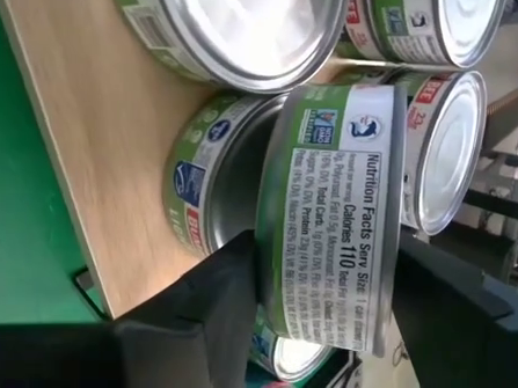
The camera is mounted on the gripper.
If the green-labelled tin @ [336, 180] were picked up and set down at the board @ [65, 109], it would have traveled across the image to the left.
Sliding the green-labelled tin @ [336, 180] over to the board @ [65, 109] would move it in the image in this vertical direction: up.
